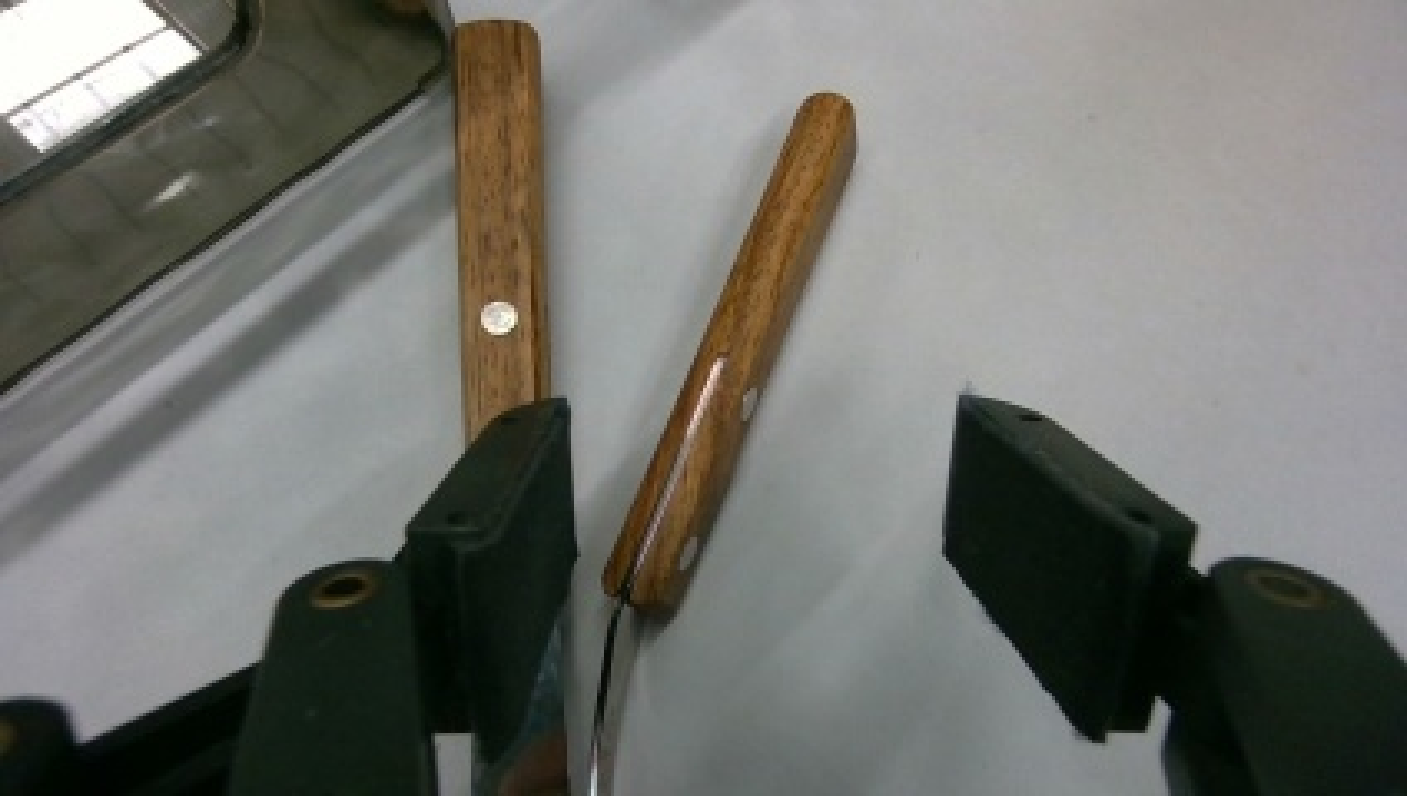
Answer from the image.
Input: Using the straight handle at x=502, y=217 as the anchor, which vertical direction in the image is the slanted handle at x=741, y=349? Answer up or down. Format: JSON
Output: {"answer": "down"}
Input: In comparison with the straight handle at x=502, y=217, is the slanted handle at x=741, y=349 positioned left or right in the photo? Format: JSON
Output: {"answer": "right"}
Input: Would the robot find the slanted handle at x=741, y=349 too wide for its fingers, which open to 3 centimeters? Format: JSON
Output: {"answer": false}
